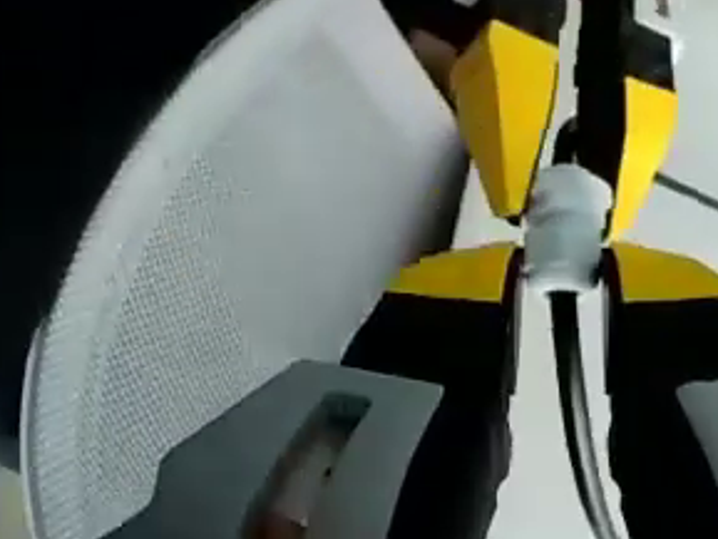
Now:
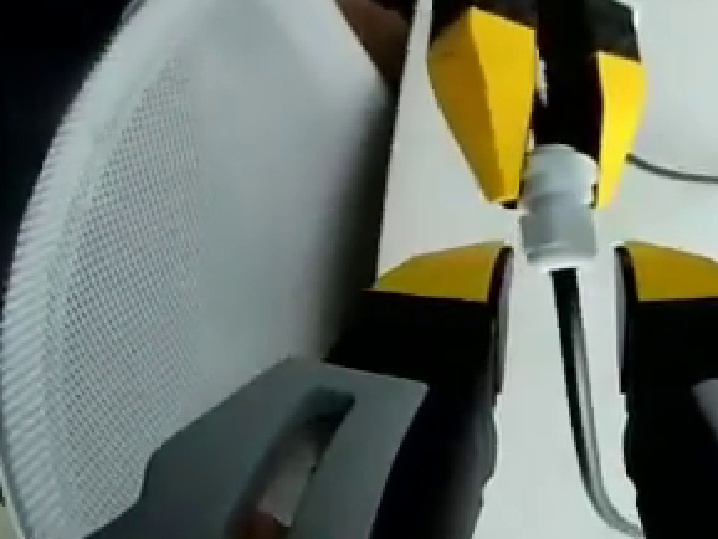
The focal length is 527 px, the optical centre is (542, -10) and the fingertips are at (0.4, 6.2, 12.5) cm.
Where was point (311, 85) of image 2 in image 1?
[386, 129]
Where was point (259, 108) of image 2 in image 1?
[332, 148]
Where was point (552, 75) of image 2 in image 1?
[584, 101]
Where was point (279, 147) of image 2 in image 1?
[351, 186]
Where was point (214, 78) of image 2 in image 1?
[286, 117]
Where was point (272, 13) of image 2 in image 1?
[345, 60]
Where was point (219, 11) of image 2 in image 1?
[292, 56]
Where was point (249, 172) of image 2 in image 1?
[317, 205]
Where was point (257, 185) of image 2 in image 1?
[324, 216]
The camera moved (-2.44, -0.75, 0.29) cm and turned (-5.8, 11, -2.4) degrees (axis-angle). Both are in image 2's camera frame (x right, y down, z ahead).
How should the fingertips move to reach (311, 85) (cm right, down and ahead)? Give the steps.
Match in image 1: (386, 129)
Lens distortion: too large to triangulate
Depth ≈ 33.7 cm
Right of the camera ≈ -16.0 cm
Down from the camera ≈ 6.6 cm
Offset = (right, down, depth) - fingertips = (-16.0, 6.6, 33.7) - (0.4, 6.2, 12.5) = (-16.4, 0.4, 21.2) cm
Between the fingers? no
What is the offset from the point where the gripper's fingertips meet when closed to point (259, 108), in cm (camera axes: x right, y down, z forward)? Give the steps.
Match in image 1: (332, 148)
Lens distortion: too large to triangulate
Depth ≈ 28.6 cm
Right of the camera ≈ -17.5 cm
Down from the camera ≈ 7.3 cm
Offset = (right, down, depth) - fingertips = (-17.5, 7.3, 28.6) - (0.4, 6.2, 12.5) = (-17.9, 1.1, 16.1) cm
Between the fingers? no
